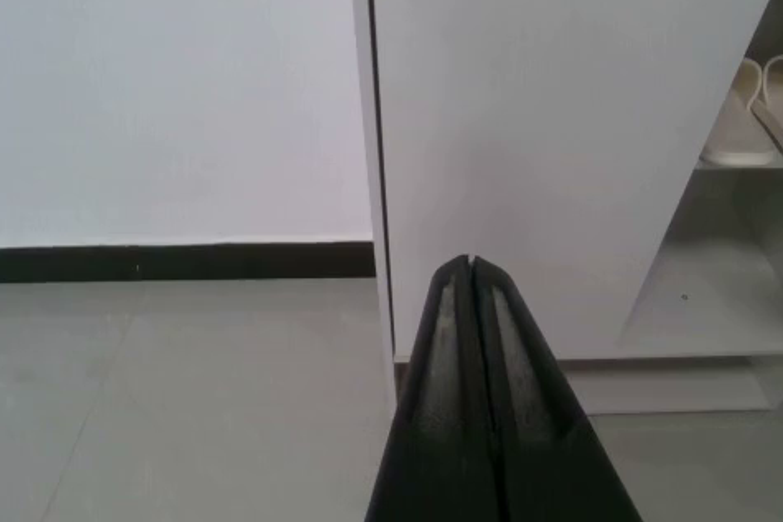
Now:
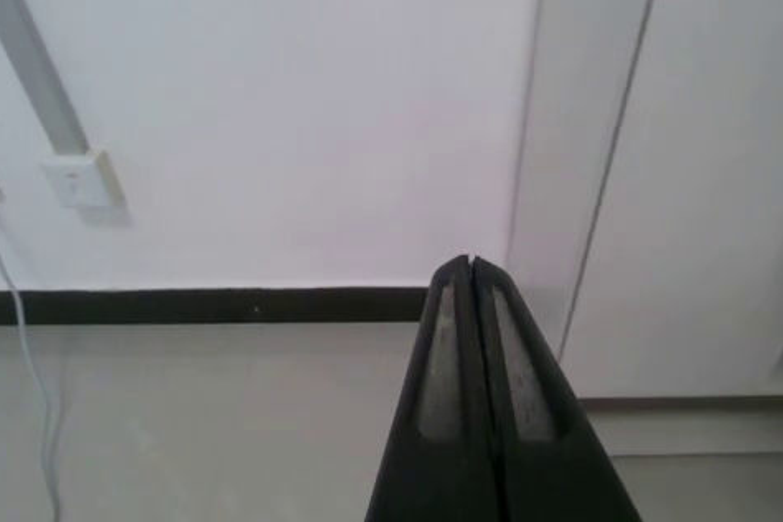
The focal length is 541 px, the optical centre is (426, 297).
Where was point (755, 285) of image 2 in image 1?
[571, 242]
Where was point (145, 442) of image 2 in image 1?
[6, 402]
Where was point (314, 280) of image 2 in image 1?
[183, 237]
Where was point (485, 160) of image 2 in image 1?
[337, 107]
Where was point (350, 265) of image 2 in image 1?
[218, 221]
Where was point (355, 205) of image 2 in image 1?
[208, 157]
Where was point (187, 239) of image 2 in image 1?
[40, 195]
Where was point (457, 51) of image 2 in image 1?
out of view
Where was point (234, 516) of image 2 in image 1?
[85, 476]
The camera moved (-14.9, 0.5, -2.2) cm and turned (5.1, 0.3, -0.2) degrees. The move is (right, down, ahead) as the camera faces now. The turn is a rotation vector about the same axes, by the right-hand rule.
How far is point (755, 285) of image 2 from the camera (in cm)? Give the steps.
Same point in image 1: (571, 242)
Lens distortion: small
Without the rotation = (571, 242) rotated by (-5.1, -0.3, 0.2) degrees = (567, 291)
Disparity in x = 567 − 755 = -188 px
Pixels from centre = 567 − 426 = 141 px
Depth = (focal length × move right − pixels from centre × move ahead) ÷ disparity = (541 × (-14.9) − 141 × (-2.2)) ÷ (-188) = (-8060.9 − (-310.2)) ÷ (-188) = -7750.7 ÷ (-188) = 41.2 cm
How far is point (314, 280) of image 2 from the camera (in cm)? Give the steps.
Same point in image 1: (183, 237)
Lens distortion: small
Without the rotation = (183, 237) rotated by (-5.1, -0.3, 0.2) degrees = (181, 284)
Disparity in x = 181 − 314 = -133 px
Pixels from centre = 181 − 426 = -245 px
Depth = (focal length × move right − pixels from centre × move ahead) ÷ disparity = (541 × (-14.9) − (-245) × (-2.2)) ÷ (-133) = (-8060.9 − 539) ÷ (-133) = -8599.9 ÷ (-133) = 64.7 cm
